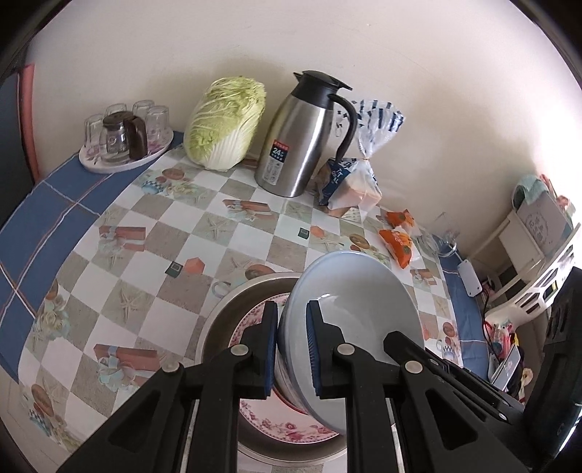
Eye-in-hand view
Question: whether the surface at (187, 304) is farther from the viewer than the surface at (307, 290)
(yes/no)
Answer: Yes

Question: Depth-wise, the spot at (358, 313) or the surface at (196, 210): which comes first?
Answer: The spot at (358, 313)

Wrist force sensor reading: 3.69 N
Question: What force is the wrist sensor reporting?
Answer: The wrist sensor is reporting 3.69 N.

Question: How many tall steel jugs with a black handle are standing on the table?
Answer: There is one tall steel jug on the table.

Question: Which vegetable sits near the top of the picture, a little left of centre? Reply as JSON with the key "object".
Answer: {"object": "cabbage"}

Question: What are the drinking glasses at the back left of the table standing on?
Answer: The drinking glasses are standing on a tray.

